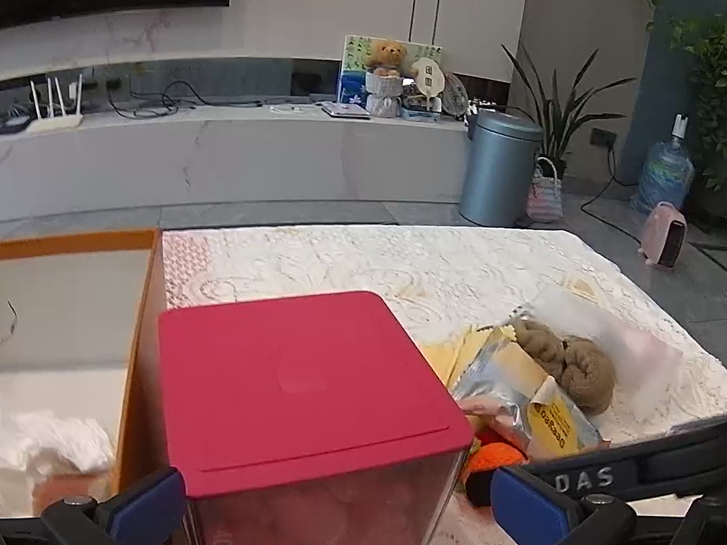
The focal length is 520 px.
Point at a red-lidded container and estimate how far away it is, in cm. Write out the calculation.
Position in the image: (318, 444)
Endpoints: (173, 465), (471, 434)
Span in the image = sqrt((471 - 173)^2 + (465 - 434)^2) = 300 px
True span: about 11.4 cm
Depth = focal length * true span / span in the image = 520 * 11.4 / 300 = 19.8 cm
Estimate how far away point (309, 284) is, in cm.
51.6
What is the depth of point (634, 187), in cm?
227.7
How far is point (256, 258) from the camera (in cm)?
55.2
